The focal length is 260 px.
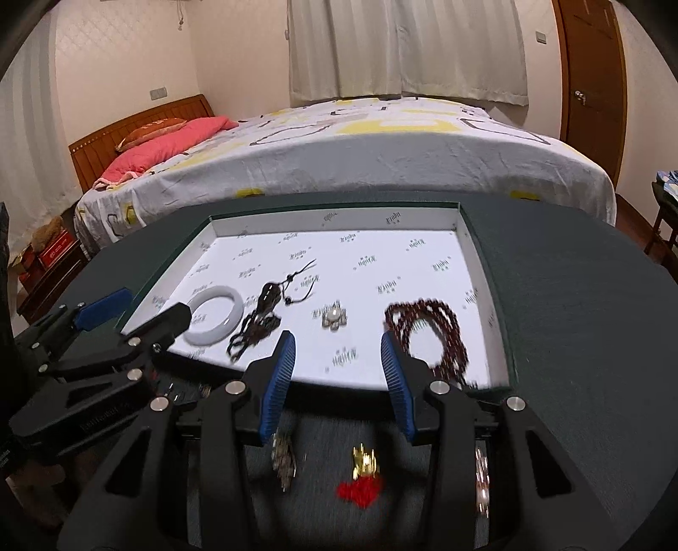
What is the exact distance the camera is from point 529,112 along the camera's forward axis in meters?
1.220

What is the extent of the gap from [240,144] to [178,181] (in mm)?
217

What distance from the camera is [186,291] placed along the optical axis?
265mm

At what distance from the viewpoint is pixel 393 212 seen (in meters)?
0.283

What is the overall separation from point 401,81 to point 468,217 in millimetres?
1680

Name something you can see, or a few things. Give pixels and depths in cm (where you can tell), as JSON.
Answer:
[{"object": "bead string", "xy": [428, 331]}, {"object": "bed", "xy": [339, 153], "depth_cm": 46.2}]

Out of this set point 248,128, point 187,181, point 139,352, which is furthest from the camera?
point 248,128

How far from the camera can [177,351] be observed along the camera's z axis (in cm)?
20.0

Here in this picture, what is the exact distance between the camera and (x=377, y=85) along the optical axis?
138.7 cm

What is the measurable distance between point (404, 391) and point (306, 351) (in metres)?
0.121

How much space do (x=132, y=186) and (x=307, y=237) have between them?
0.828 meters

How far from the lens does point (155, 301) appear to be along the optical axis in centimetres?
24.2

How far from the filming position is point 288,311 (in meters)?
0.222

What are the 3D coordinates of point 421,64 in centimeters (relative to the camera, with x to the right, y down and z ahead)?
(53.8, -134.9, 121.5)

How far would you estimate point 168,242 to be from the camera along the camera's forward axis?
404 millimetres

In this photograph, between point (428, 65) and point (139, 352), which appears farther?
point (428, 65)

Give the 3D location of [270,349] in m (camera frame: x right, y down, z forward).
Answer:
(-0.053, 0.059, 0.193)

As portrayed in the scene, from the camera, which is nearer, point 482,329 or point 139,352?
point 139,352
